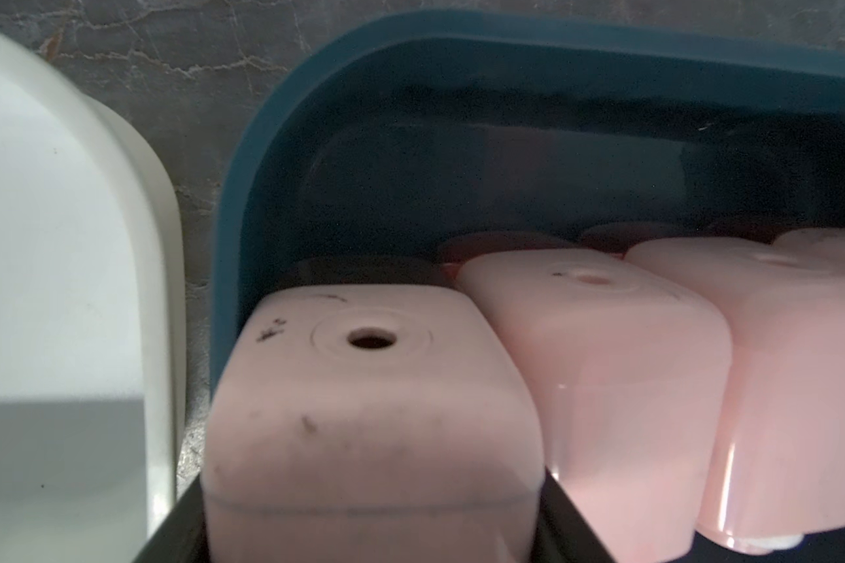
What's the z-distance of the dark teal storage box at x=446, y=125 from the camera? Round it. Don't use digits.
Sixteen centimetres
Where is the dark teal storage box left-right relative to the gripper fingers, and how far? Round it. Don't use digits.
Right by three centimetres
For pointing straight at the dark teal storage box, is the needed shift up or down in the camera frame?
Up
